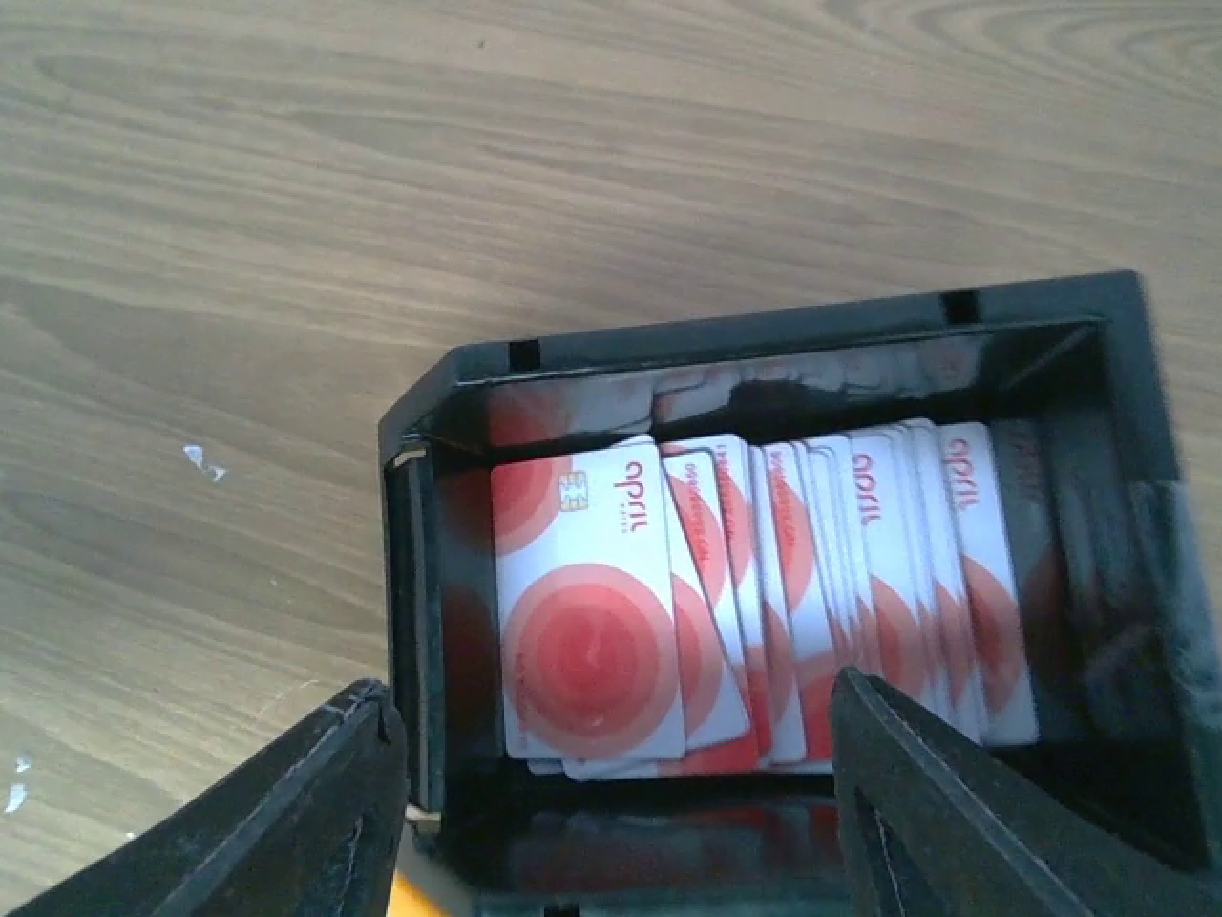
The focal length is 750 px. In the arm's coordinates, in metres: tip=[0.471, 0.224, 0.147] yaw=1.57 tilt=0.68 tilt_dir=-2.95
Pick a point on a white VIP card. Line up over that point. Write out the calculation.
White VIP card: pixel (969, 469)
Where the gripper would land: (678, 665)
Error right in the picture: about 0.080 m
Error up in the picture: about 0.051 m
Picture right, in the arm's axes = (cos(yaw), sin(yaw)) = (cos(1.57), sin(1.57)) = (0.001, 1.000)
Picture up, in the arm's axes = (-sin(yaw), cos(yaw)) = (-1.000, 0.001)
Move = error right * picture right + error up * picture up = 0.080 * (0.001, 1.000) + 0.051 * (-1.000, 0.001) = (-0.051, 0.080) m
Goal = tip + move = (0.471, 0.224) + (-0.051, 0.080) = (0.420, 0.304) m
Distance to move = sqrt((-0.051)^2 + 0.080^2) = 0.095 m
Lined up before the move (within 0.02 m)? 0.095 >= 0.02, so no
